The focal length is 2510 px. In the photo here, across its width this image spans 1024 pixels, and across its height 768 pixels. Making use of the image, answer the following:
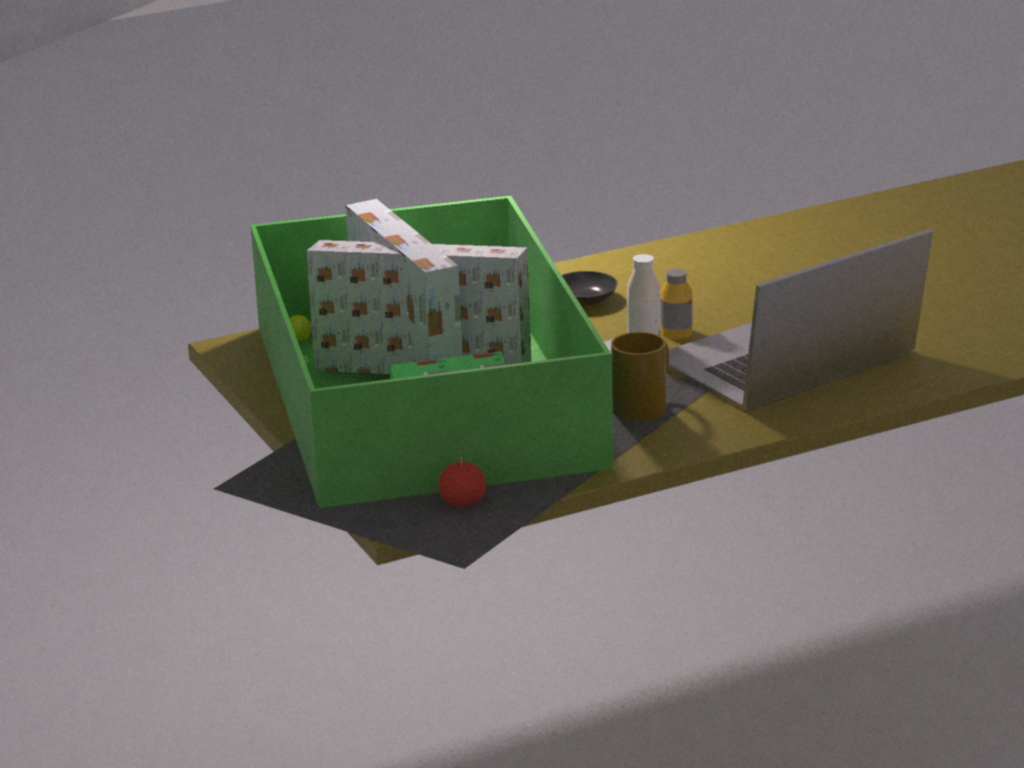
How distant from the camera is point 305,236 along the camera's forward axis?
12.391ft

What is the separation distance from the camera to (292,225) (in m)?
3.765

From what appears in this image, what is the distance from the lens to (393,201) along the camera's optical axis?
20.669 feet

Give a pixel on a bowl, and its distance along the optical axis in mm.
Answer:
(590, 286), 3918 mm

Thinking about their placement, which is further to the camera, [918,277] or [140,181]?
[140,181]

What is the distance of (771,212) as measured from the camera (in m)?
6.150

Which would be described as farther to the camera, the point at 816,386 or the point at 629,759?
the point at 629,759

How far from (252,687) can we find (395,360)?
893 millimetres

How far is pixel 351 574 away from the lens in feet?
15.105

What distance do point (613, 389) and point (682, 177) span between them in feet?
9.653

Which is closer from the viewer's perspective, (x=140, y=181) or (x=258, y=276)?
(x=258, y=276)

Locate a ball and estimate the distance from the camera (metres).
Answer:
(301, 327), 3.748 metres

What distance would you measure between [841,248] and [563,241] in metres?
2.026

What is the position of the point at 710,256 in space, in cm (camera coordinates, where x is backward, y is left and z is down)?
(-403.1, -31.9, -20.5)

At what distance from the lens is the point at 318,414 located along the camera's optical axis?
10.638 ft

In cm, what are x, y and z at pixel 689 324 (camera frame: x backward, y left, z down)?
(-374.5, -26.5, -8.9)

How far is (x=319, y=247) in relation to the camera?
3611mm

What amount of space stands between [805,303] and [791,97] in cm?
352.1

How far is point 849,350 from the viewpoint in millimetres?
3584
